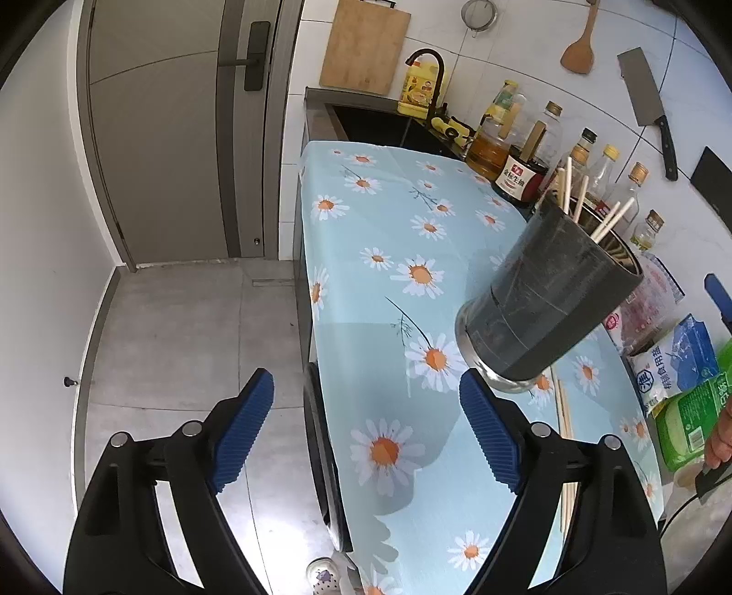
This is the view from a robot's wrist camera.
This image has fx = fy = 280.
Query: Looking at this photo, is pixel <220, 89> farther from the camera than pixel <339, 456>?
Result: Yes.
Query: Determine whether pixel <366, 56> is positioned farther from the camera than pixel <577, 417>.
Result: Yes.
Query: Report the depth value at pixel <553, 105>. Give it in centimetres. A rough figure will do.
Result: 38 cm.
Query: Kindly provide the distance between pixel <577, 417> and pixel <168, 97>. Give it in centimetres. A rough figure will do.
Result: 137 cm.
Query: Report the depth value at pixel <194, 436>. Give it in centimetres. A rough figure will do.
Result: 6 cm.
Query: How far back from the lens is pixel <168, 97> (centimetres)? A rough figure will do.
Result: 65 cm.
